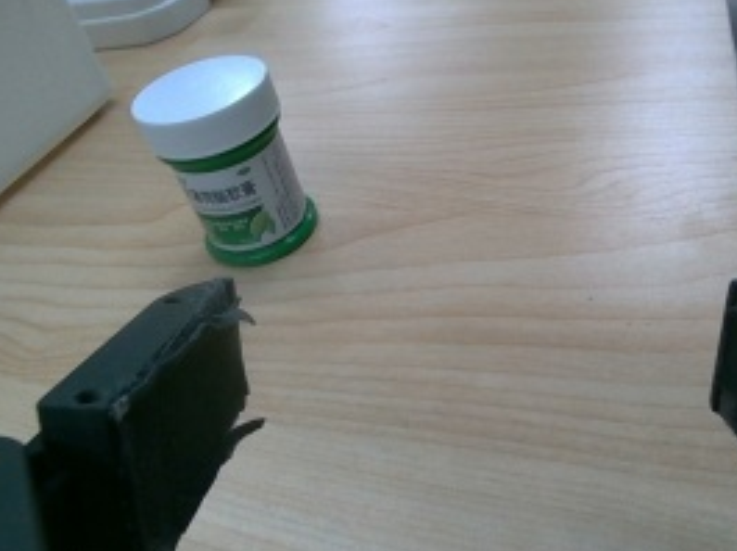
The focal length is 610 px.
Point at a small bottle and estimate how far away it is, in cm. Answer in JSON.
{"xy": [207, 107], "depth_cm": 16.3}
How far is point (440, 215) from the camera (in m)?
0.199
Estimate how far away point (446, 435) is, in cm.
13.9
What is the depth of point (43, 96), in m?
0.265
